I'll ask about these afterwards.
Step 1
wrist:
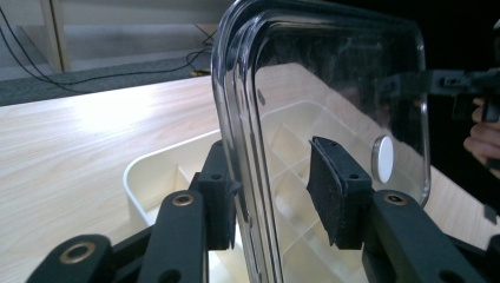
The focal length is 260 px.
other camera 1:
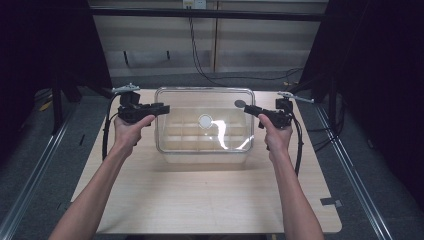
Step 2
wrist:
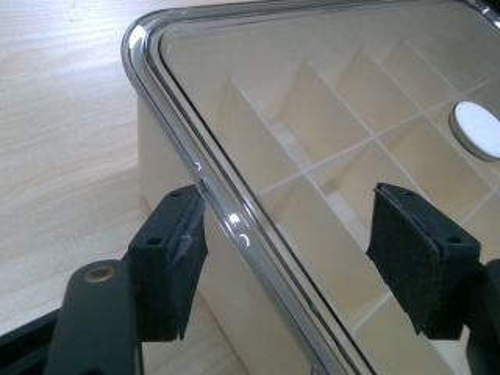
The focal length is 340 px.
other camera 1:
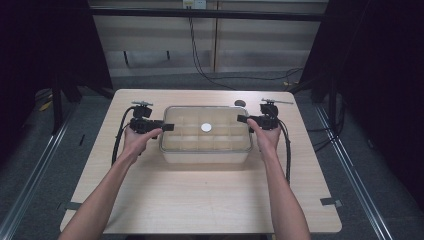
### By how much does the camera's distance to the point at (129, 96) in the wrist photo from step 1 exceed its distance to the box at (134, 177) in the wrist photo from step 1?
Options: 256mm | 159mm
159mm

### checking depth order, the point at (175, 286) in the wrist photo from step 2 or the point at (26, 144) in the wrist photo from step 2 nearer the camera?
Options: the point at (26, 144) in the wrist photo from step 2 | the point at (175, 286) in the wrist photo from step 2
the point at (175, 286) in the wrist photo from step 2

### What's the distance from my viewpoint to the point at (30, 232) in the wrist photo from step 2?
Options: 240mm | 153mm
153mm

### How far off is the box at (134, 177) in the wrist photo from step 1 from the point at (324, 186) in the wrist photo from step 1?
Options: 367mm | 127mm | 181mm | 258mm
181mm

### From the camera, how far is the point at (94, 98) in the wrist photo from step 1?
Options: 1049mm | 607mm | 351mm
351mm

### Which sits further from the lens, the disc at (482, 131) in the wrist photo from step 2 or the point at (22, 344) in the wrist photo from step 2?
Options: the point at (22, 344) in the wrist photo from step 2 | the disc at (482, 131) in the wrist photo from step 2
the disc at (482, 131) in the wrist photo from step 2

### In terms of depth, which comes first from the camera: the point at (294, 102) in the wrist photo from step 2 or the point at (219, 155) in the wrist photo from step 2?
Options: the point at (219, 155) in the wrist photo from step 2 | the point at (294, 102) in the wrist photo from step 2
the point at (219, 155) in the wrist photo from step 2

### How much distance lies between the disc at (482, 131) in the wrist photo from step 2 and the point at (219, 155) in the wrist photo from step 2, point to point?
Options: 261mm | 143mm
143mm

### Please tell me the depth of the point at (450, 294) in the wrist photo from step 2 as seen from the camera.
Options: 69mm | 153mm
69mm

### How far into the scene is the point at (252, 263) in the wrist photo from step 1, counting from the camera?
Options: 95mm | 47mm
95mm

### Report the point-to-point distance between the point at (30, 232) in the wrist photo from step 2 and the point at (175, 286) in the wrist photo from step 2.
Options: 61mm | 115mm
115mm

